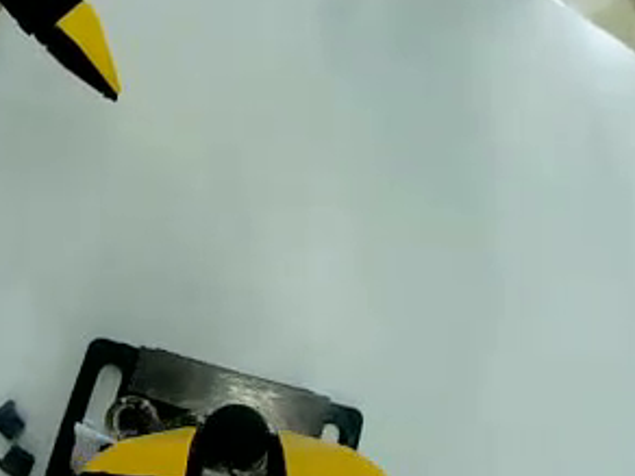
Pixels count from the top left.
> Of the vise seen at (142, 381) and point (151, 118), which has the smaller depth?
the vise seen at (142, 381)
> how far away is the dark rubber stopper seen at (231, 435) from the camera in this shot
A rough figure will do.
approximately 11 centimeters
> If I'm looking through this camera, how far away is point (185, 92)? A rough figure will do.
approximately 27 centimeters
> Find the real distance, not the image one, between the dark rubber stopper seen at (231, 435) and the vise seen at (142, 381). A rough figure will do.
approximately 7 centimeters
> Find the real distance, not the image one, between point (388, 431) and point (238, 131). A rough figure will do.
approximately 19 centimeters
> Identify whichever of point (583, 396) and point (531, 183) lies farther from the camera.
point (531, 183)
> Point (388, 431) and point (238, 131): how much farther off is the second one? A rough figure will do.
approximately 5 centimeters
